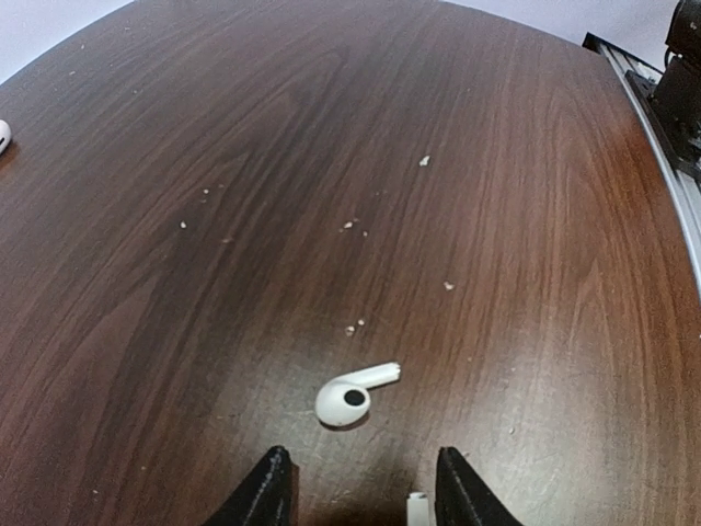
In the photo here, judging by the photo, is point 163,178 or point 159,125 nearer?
point 163,178

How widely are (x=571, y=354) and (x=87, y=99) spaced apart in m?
0.367

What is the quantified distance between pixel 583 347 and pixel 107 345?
0.192m

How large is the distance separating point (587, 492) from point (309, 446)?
0.102 metres

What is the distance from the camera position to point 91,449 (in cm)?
9.8

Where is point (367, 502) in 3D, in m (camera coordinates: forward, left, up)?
(0.100, -0.002, -0.071)

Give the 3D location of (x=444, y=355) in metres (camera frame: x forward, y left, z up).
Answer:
(0.129, -0.030, -0.029)

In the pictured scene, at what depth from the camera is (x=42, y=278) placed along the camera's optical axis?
0.133 metres

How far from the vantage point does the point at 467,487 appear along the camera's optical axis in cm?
7.0

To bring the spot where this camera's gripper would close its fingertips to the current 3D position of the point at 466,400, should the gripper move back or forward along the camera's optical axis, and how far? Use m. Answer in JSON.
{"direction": "forward", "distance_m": 0.027}

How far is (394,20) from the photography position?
1.044 ft

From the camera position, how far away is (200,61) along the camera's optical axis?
24.9 centimetres

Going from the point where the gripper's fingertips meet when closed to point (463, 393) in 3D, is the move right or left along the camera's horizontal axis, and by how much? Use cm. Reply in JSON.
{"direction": "right", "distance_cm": 3.5}

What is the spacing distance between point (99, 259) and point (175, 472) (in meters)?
0.103

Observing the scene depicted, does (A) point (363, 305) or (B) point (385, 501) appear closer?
(B) point (385, 501)

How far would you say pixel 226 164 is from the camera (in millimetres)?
177

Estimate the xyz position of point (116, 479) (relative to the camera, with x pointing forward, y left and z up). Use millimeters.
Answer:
(94, 83, -70)

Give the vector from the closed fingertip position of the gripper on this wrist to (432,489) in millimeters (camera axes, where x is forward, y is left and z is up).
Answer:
(10, -22, -16)

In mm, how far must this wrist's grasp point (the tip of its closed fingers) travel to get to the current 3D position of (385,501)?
20

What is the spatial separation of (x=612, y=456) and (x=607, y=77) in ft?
1.302

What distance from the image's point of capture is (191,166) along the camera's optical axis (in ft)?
0.577

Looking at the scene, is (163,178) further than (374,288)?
Yes

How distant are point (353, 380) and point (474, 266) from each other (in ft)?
0.238

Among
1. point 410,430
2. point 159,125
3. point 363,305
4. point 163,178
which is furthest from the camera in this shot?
point 159,125

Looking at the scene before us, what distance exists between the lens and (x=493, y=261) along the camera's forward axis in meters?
0.154

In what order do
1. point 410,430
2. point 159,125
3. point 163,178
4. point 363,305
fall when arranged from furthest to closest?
point 159,125 > point 163,178 > point 363,305 > point 410,430

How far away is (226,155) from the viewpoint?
0.595 ft
